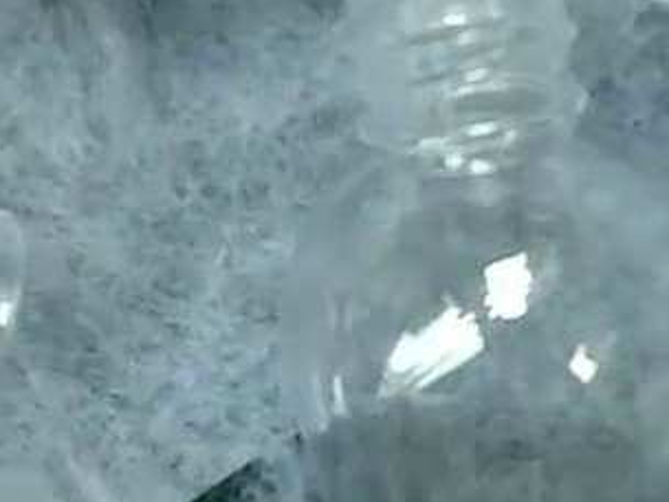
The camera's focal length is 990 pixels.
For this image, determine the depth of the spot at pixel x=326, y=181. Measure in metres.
~0.110 m
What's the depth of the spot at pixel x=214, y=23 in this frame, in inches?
~4.0 in
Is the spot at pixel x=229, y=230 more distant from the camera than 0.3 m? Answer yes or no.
no
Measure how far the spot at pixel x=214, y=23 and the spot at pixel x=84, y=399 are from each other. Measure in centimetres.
~5.0 cm
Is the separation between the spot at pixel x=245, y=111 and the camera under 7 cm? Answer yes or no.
no
